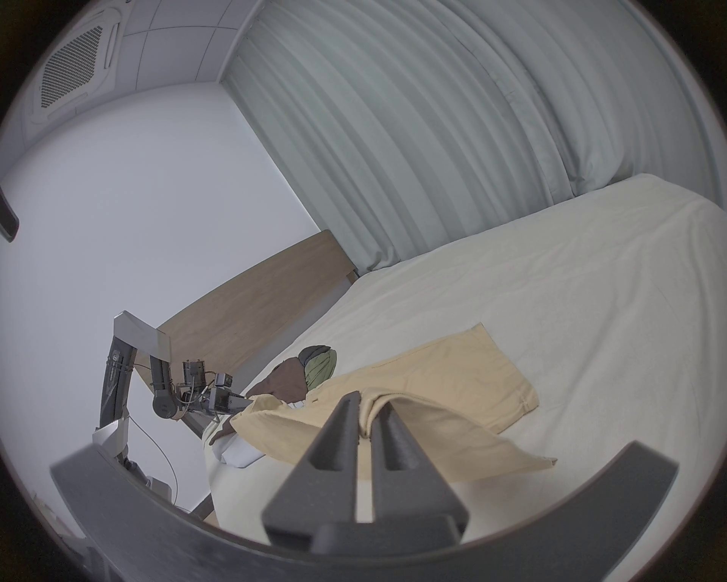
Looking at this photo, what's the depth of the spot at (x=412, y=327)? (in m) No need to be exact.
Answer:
Around 0.55m.
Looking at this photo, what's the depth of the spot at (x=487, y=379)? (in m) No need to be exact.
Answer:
Around 0.26m.
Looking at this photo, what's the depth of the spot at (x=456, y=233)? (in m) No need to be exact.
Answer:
Around 1.06m.
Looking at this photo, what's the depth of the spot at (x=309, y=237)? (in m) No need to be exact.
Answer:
Around 1.46m.
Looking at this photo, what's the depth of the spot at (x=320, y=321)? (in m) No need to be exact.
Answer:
Around 1.11m.
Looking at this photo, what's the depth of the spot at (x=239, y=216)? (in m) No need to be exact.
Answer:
Around 1.13m.
